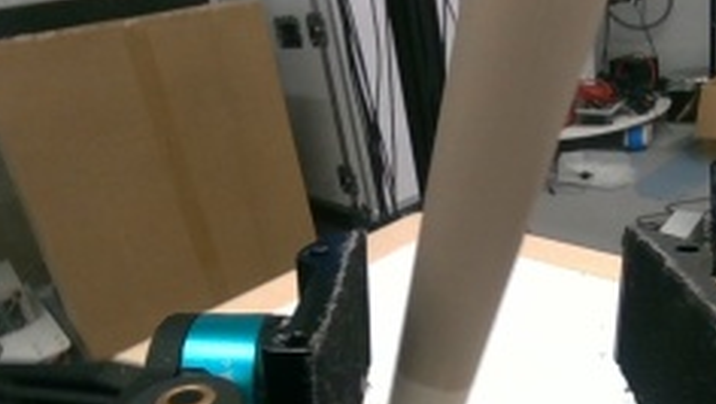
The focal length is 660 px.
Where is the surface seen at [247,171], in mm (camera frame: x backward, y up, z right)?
(-2042, 87, -325)

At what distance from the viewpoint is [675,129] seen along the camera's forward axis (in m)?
3.062

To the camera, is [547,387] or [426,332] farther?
[547,387]

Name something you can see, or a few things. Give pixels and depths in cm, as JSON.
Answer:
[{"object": "handle", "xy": [505, 150], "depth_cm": 7.8}]

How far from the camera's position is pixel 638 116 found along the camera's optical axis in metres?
2.905

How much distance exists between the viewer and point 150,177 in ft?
6.238

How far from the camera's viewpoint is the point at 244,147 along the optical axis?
2.025 meters

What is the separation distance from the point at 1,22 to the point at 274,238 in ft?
3.046

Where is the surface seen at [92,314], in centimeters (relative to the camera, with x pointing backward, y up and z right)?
(-191.3, -31.8, -73.8)

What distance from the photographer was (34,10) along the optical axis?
193.1cm

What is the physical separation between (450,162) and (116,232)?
1931mm

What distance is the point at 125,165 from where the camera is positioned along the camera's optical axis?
73.48 inches

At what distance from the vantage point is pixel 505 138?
78 millimetres

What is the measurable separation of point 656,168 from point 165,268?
192.9cm

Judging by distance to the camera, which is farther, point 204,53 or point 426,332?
point 204,53

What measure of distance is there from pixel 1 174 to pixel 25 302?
0.487 meters

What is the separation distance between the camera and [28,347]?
192.8 centimetres

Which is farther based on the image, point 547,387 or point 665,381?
point 547,387
